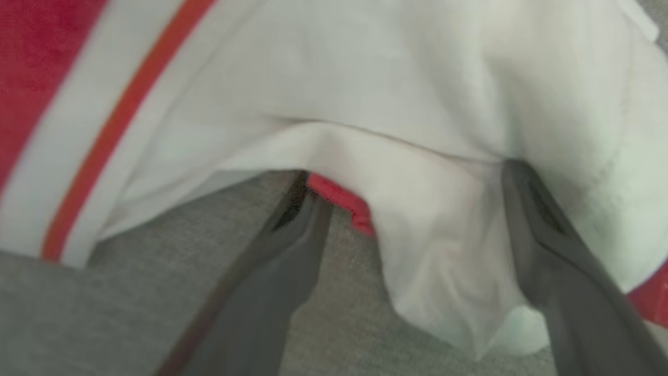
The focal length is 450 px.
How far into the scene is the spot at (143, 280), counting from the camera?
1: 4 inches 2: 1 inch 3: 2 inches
1: 4 inches
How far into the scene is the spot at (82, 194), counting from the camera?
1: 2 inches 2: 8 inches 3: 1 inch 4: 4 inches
4: 4 inches
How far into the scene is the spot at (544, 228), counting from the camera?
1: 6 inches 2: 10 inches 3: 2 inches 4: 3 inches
4: 3 inches
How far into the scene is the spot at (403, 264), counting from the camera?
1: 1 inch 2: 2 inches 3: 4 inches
3: 4 inches
